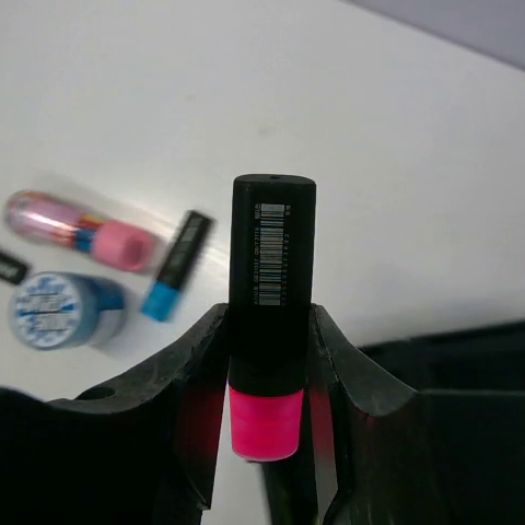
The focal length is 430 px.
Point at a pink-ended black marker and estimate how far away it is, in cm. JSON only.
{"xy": [271, 256], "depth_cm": 13.2}
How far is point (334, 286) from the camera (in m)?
0.378
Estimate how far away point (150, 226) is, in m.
0.405
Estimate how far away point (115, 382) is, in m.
0.081
